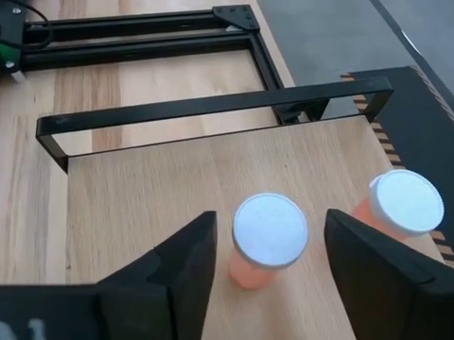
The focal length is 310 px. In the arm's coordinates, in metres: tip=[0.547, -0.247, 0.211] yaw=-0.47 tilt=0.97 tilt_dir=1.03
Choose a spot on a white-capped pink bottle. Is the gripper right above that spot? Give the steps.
White-capped pink bottle: at (268, 241)
Spot straight below the gripper: (272, 222)
Error right in the image ≈ -0.002 m
Error up in the image ≈ -0.009 m
Image right, in the arm's axes = (cos(yaw), sin(yaw)) = (cos(-0.47), sin(-0.47)) = (0.892, -0.453)
Image up, in the arm's axes = (-sin(yaw), cos(yaw)) = (0.453, 0.892)
Move = error right · image right + error up · image up = -0.002 · (0.892, -0.453) + (-0.009) · (0.453, 0.892) = (-0.006, -0.007) m
Target = tip + move = (0.547, -0.247) + (-0.006, -0.007) = (0.541, -0.254) m
Distance to move = √((-0.006)² + (-0.007)²) = 0.009 m
Lined up (within 0.02 m)? 0.009 < 0.02, so yes
